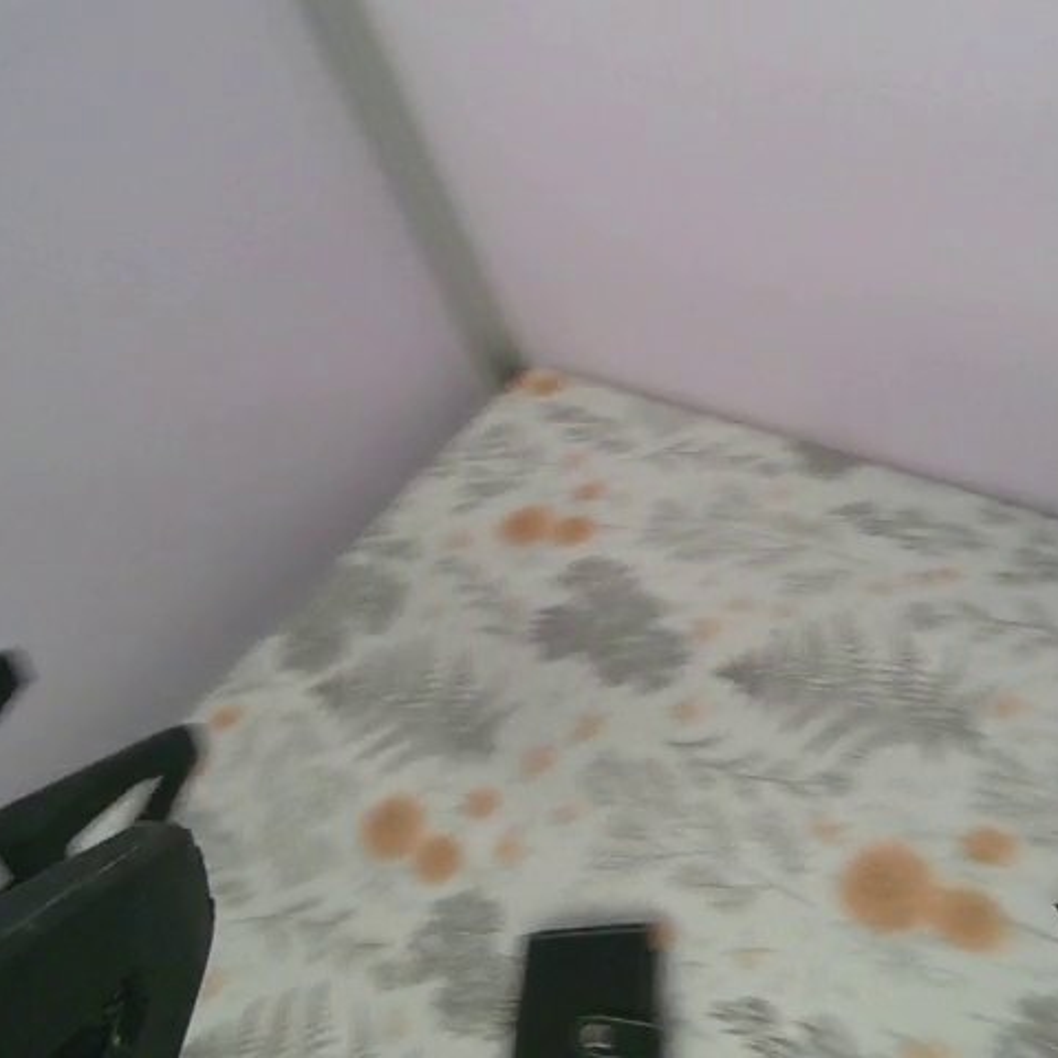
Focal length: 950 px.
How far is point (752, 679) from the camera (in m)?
0.570
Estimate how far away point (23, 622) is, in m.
0.604
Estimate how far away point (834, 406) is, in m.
0.644
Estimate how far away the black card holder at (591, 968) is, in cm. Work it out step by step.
Real span ≈ 7.0 cm
Opposite edges: (521, 990), (657, 990)
Apparent span = 657 - 521 = 136 px
Distance = focal length × real span / apparent span = 950 × 7.0 / 136 = 48.9 cm
